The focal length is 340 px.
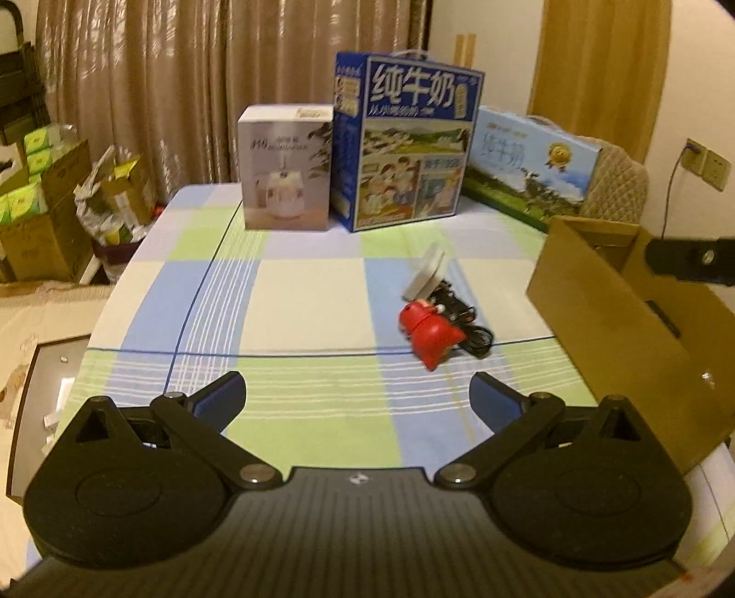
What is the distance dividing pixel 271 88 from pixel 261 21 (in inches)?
12.59

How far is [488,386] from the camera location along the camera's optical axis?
119mm

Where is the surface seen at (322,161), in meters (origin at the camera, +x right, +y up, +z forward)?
(-0.053, 0.188, 0.469)

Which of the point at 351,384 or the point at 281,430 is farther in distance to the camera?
the point at 351,384

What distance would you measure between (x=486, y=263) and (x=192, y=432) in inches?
20.19

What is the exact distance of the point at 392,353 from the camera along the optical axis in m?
0.364

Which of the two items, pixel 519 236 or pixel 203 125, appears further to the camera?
pixel 203 125

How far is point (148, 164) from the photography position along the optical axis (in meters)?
1.311

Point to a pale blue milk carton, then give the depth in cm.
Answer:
[533,166], 57.8 cm

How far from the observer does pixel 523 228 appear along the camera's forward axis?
0.629 meters

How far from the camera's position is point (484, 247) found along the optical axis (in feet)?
1.815

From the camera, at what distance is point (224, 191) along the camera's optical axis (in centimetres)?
64.3

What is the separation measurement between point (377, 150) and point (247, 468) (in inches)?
18.96

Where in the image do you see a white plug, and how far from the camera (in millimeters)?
[425,276], 394 millimeters

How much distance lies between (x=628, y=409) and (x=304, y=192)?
0.491 meters

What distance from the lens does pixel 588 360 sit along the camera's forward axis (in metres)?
0.331

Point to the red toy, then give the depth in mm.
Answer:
[429,328], 346 mm

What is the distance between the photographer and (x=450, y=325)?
0.351 m

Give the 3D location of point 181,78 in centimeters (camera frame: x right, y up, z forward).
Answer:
(-76.9, 92.2, 113.0)

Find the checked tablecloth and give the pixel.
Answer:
(298, 295)

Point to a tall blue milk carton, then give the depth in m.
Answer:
(406, 138), 0.481 m

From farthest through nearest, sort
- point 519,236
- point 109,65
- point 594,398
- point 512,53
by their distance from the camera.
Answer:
point 109,65 → point 512,53 → point 519,236 → point 594,398
